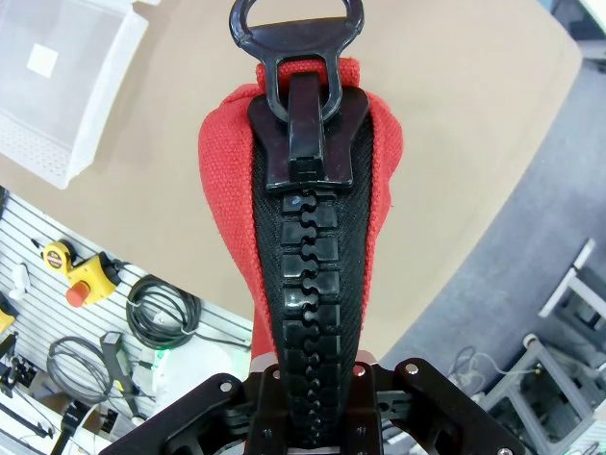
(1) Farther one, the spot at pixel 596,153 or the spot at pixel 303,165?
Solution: the spot at pixel 596,153
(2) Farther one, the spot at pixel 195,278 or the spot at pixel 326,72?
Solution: the spot at pixel 195,278
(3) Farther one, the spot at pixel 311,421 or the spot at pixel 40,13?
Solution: the spot at pixel 40,13
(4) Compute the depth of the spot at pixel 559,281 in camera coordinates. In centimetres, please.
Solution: 154.5 cm
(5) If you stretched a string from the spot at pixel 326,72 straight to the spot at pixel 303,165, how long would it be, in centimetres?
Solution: 3.0 cm
